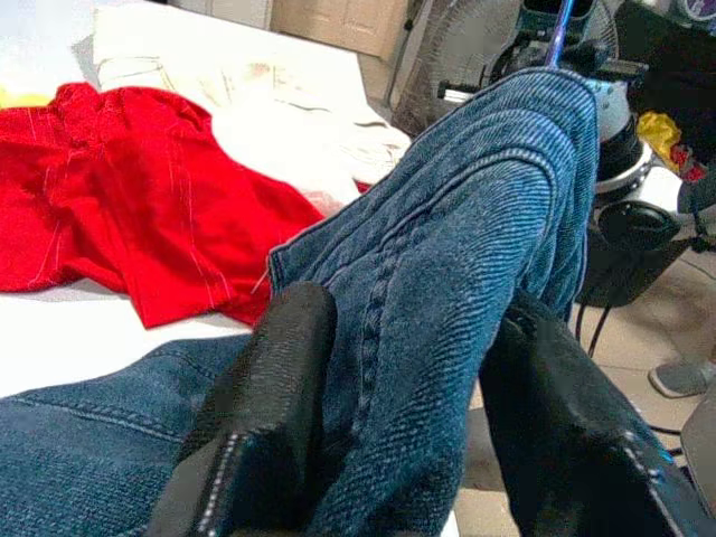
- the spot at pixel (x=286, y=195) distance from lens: 17.7 in
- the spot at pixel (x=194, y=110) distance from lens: 19.6 in
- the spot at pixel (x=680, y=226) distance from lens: 15.2 in
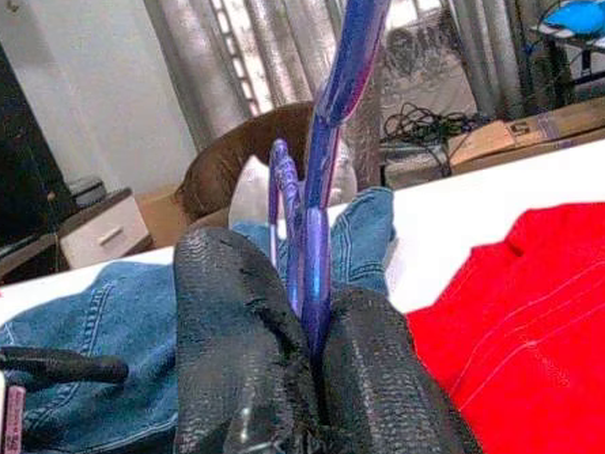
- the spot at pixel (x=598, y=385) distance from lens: 7.9 in
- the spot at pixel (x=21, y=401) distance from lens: 10.2 in
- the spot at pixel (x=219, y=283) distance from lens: 3.0 in
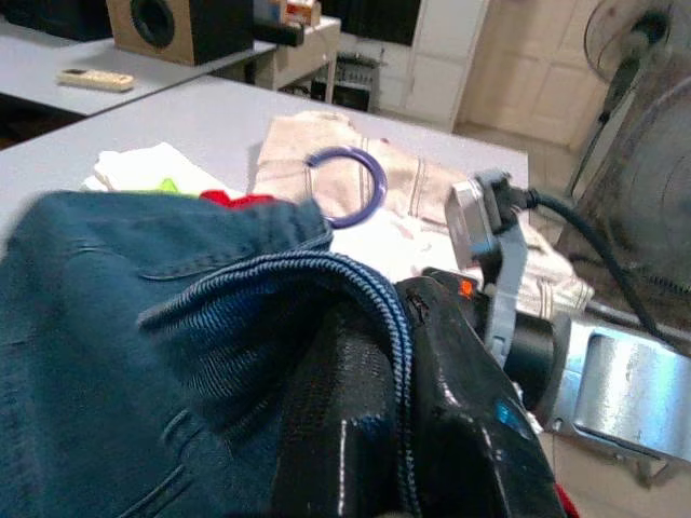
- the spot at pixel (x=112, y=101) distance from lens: 31.9 in
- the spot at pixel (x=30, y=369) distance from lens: 6.6 in
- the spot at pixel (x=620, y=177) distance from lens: 41.4 in
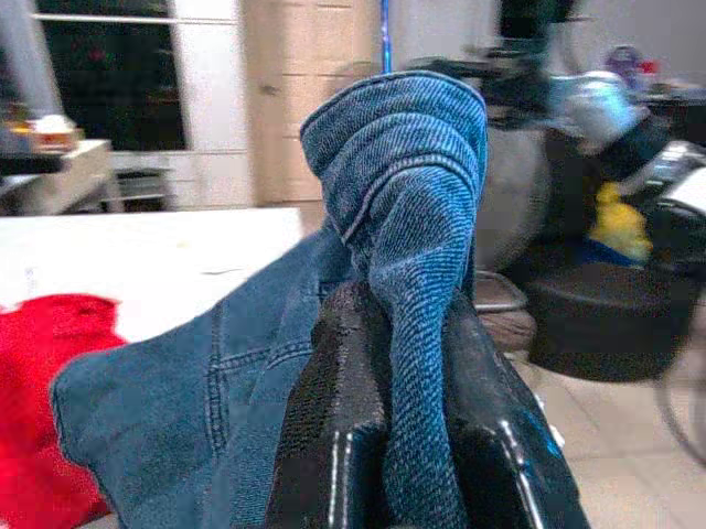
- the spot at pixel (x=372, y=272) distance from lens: 3.0 in
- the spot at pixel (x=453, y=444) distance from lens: 2.2 in
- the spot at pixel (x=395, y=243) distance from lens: 2.9 in
